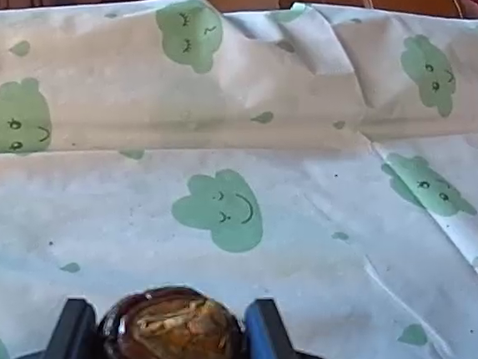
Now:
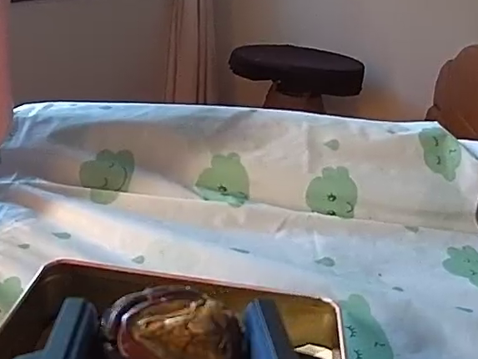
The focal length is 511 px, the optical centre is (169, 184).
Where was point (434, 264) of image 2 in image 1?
[157, 209]
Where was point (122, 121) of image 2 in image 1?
out of view
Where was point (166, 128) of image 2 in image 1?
out of view
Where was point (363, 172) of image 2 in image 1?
[61, 80]
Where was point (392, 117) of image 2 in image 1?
out of view
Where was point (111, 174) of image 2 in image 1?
out of view
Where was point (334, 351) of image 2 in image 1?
out of view
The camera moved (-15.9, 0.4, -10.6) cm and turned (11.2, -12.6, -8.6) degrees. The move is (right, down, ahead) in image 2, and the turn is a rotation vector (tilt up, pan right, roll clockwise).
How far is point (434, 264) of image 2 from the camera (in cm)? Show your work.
Match in image 1: (157, 209)
Lens distortion: too large to triangulate
Depth by eye ≈ 35.0 cm
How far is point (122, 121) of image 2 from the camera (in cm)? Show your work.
Match in image 1: out of view, so can't triangulate
Depth by eye ≈ 44.6 cm
